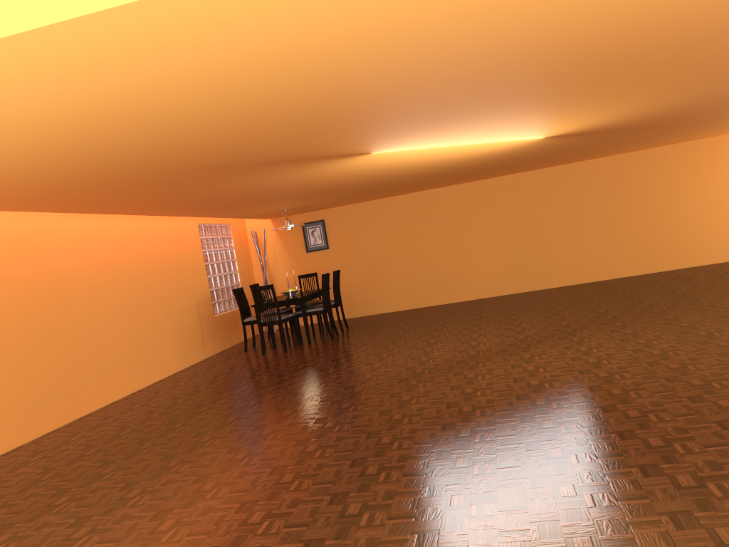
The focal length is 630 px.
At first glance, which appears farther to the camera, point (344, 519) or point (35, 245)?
point (35, 245)

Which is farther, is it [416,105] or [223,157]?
[223,157]

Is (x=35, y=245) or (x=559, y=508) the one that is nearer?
(x=559, y=508)

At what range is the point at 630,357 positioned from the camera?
4.26m

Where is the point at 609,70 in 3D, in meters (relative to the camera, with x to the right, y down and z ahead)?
(1.25, -1.04, 3.23)

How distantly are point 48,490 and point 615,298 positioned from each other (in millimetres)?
5827

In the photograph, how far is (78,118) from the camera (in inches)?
96.0

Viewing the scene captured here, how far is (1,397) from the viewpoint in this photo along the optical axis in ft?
15.3

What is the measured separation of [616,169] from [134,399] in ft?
22.6

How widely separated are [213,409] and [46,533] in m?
2.03

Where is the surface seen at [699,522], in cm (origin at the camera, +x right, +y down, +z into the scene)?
(106, 79, 200)

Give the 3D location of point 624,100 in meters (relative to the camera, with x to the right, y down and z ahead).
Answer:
(1.74, -1.16, 4.23)

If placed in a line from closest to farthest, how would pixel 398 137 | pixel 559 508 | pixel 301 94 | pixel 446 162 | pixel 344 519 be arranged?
pixel 559 508 → pixel 344 519 → pixel 301 94 → pixel 398 137 → pixel 446 162

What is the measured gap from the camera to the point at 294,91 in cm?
259

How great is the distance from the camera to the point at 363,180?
21.2 feet

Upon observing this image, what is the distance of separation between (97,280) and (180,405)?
163 cm

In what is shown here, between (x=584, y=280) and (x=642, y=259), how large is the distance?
2.71ft

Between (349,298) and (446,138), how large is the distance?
5.36 meters

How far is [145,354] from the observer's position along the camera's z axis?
6617 mm

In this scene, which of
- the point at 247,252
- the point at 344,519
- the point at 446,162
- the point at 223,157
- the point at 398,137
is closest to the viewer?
the point at 344,519

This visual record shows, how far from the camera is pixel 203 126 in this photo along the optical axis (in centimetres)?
292

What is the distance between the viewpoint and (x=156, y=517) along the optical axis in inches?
112

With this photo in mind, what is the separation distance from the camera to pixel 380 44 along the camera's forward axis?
2.17 metres
